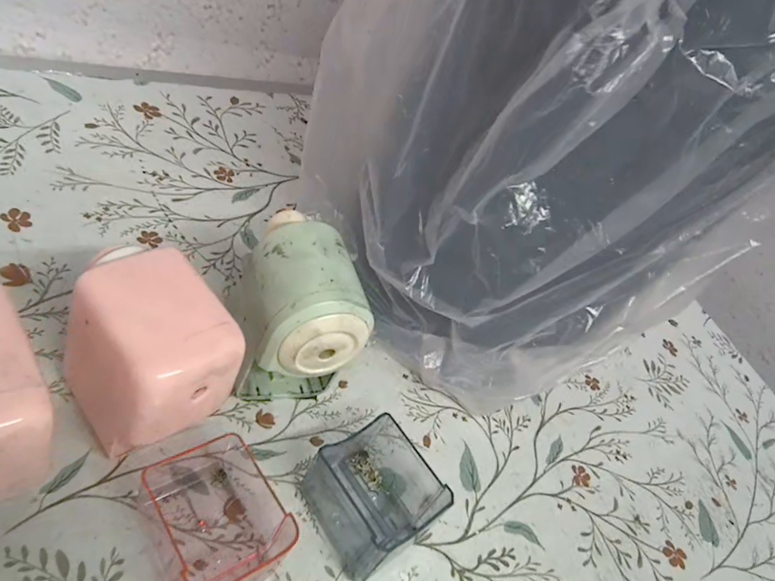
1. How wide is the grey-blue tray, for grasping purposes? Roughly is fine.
7 cm.
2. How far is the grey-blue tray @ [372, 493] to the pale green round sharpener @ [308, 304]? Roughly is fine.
10 cm.
